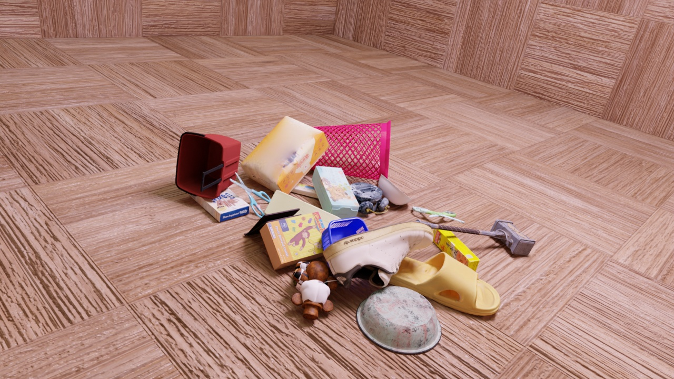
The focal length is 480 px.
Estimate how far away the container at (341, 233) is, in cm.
98.5
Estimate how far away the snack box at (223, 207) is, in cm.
116.1
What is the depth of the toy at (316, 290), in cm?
88.2
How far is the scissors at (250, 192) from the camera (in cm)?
117.2
